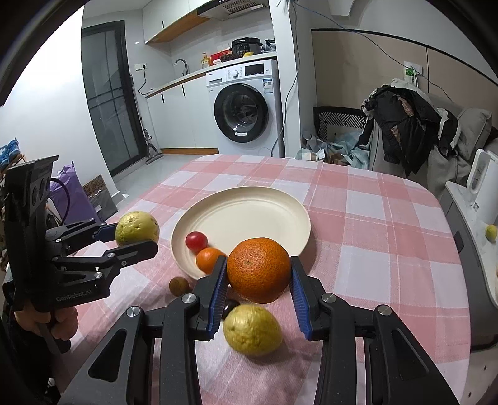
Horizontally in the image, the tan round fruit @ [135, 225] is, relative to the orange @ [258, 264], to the left.
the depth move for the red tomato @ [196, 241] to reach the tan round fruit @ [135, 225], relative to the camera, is closer
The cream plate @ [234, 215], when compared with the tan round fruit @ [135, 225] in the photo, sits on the right.
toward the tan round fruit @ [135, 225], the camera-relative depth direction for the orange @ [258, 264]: farther
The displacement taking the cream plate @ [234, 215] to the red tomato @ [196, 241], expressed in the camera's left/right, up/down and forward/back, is 4.5 centimetres to the left, 3.5 centimetres down and 6.7 centimetres back.
